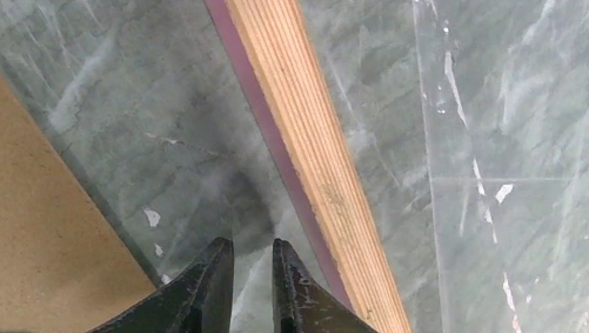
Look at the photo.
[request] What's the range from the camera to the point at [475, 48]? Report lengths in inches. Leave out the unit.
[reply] 6.4
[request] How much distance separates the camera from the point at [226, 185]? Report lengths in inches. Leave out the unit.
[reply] 5.7
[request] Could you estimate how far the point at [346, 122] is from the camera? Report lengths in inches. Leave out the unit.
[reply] 6.1
